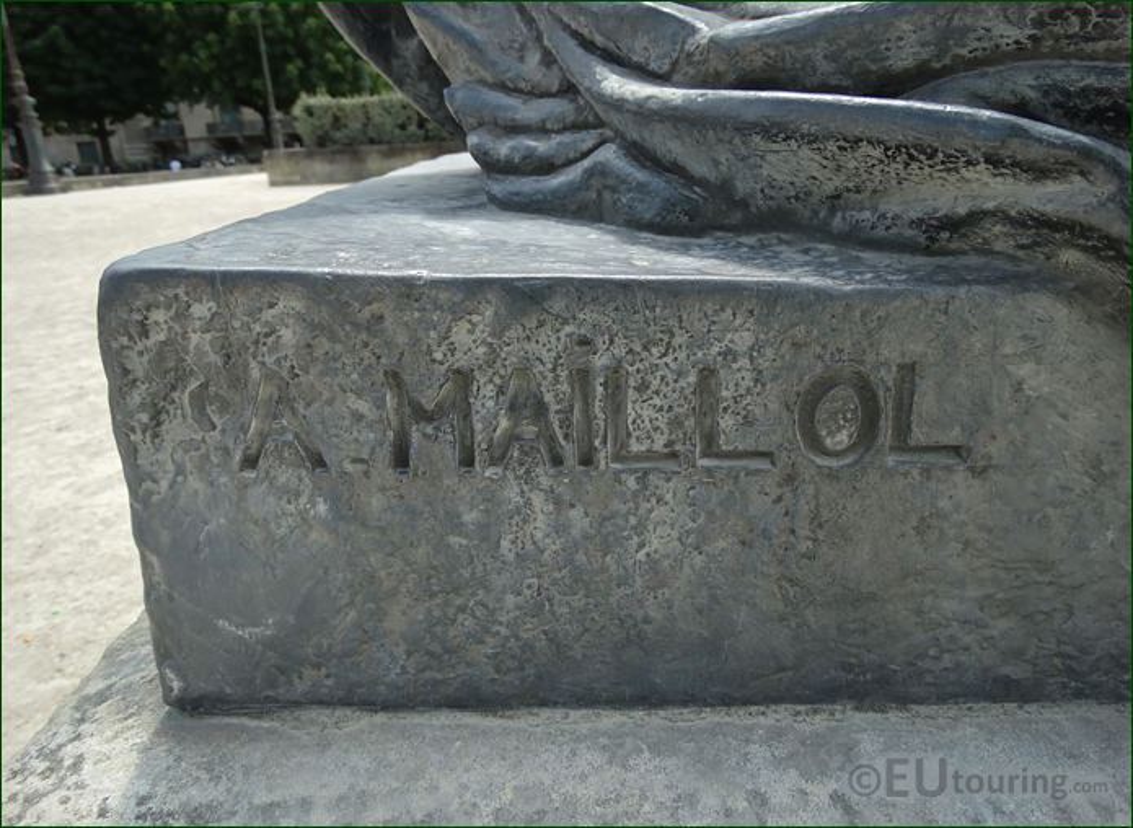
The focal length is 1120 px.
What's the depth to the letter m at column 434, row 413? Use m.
The camera is 0.586 m from the letter m at column 434, row 413.
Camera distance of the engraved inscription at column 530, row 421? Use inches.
Roughly 23.1 in.
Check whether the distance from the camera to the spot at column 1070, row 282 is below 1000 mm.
Yes.
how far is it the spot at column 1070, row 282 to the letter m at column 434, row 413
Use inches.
13.1 in
